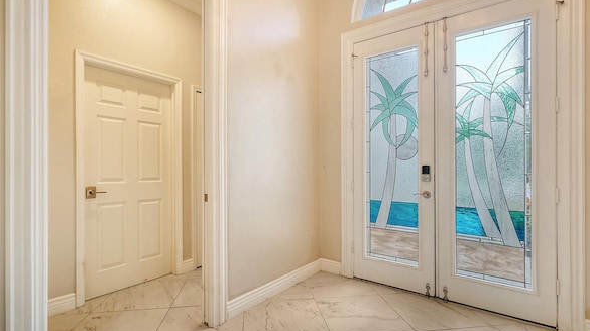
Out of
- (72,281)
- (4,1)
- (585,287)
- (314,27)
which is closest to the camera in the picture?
(4,1)

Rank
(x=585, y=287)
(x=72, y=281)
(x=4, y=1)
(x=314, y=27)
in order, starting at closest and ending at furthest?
(x=4, y=1), (x=585, y=287), (x=72, y=281), (x=314, y=27)

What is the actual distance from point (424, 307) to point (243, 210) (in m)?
1.64

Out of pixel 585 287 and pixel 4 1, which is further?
pixel 585 287

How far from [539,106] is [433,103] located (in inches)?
27.9

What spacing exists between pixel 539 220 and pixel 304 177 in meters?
1.91

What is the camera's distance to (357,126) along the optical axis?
2972 mm

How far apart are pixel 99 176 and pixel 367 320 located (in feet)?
8.39

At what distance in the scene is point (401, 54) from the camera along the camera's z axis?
8.93ft

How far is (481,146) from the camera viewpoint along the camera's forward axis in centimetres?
233

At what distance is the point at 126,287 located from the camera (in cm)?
288

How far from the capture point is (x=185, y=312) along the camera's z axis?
2.39m

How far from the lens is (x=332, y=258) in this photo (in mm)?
3208

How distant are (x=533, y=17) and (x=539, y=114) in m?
0.69

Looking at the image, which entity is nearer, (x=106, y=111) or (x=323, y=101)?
(x=106, y=111)

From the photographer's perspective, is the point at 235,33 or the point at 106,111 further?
the point at 106,111

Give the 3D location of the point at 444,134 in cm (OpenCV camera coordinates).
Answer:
(124, -26, 248)

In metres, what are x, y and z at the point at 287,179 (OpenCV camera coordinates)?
(-0.07, 0.13, 2.87)

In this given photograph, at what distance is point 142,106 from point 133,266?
1.58m

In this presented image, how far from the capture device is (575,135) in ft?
6.45

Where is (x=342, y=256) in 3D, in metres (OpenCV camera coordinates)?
(0.49, 0.94, 3.11)

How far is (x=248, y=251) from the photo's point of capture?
8.05 feet

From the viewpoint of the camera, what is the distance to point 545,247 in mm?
2095
